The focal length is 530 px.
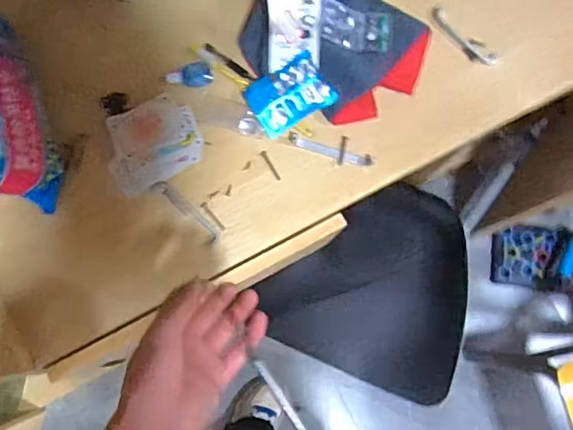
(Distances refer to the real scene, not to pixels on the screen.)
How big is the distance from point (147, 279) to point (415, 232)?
91.3 centimetres

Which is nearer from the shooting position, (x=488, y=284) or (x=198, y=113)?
(x=198, y=113)

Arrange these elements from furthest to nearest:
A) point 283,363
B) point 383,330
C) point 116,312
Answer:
point 383,330, point 283,363, point 116,312

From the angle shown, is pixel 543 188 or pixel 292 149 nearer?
pixel 292 149

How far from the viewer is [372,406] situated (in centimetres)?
127.9

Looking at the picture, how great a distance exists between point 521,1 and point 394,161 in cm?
29.8

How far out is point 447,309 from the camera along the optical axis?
51.36 inches

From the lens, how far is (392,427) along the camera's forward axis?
127.7 centimetres

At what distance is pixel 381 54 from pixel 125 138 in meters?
0.33

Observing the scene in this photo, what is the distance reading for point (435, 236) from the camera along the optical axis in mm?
1342

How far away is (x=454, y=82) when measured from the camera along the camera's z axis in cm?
67.7

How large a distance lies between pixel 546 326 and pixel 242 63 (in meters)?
1.10

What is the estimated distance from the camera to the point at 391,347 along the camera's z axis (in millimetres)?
1393

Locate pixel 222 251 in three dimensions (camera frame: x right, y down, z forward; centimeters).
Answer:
(-7.5, 4.3, 62.0)

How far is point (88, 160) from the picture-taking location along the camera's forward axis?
0.62m

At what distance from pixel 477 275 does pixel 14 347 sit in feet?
3.57

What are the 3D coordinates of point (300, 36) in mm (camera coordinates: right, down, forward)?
(16, -208, 623)

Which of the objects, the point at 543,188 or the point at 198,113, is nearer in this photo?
the point at 198,113

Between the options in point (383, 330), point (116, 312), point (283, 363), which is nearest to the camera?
point (116, 312)

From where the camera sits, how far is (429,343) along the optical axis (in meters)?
1.32

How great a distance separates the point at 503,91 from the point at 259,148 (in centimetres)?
30.7

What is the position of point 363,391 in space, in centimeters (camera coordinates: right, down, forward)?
(18.2, 42.1, 128.1)

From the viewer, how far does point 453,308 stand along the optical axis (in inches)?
50.81
